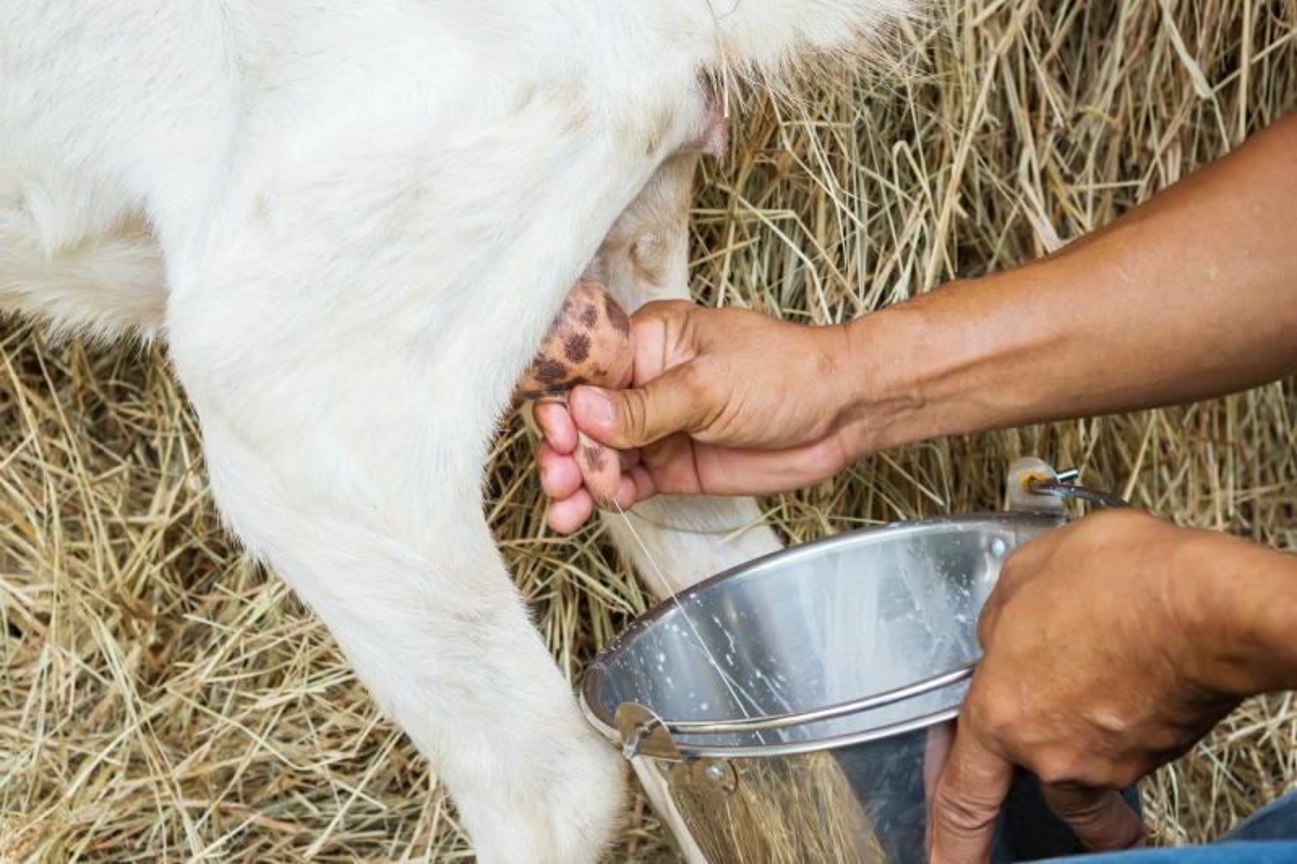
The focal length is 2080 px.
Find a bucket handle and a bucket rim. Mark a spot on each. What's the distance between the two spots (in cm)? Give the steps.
Bucket handle: pixel (1027, 482), depth ≈ 95.0 cm
Bucket rim: pixel (761, 564), depth ≈ 100.0 cm
Offset in the image plane ≈ 12.5 cm
Depth offset = 100.0 - 95.0 = 5.0 cm
Total distance = sqrt(offset in the image plane^2 + depth offset^2) = sqrt(12.5^2 + 5.0^2) = 13.5 cm
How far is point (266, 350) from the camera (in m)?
0.860
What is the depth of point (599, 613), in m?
1.245
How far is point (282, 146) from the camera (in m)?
0.857
